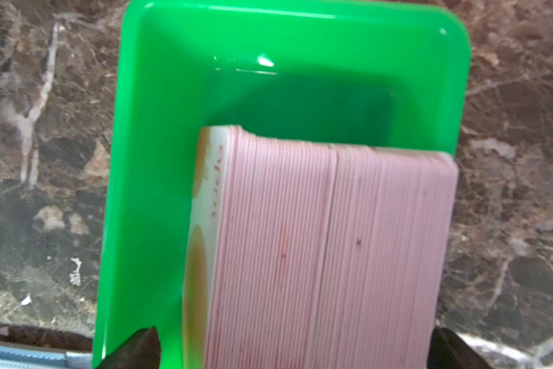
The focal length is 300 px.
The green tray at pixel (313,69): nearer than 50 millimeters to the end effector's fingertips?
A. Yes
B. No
B

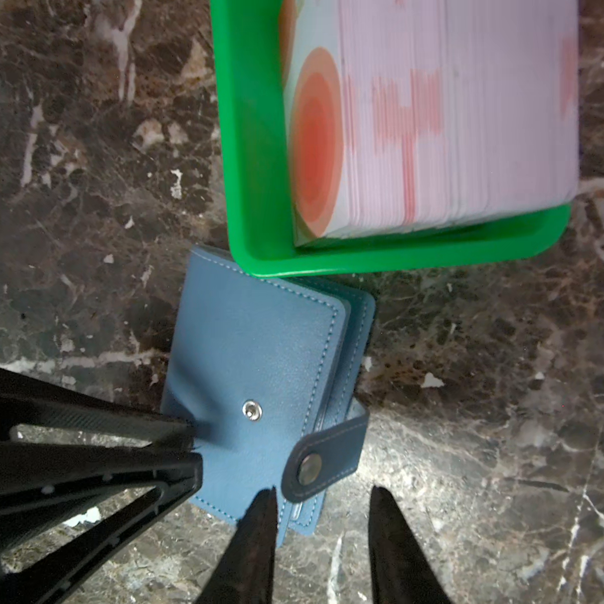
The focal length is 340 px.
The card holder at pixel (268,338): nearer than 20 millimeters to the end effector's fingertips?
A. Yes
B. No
B

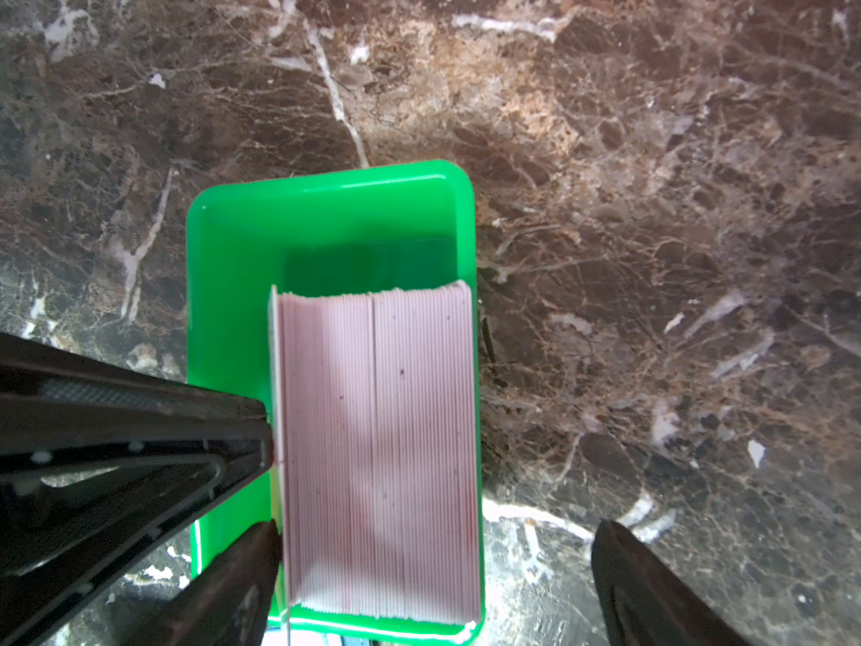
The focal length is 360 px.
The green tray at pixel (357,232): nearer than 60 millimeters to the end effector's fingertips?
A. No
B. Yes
A

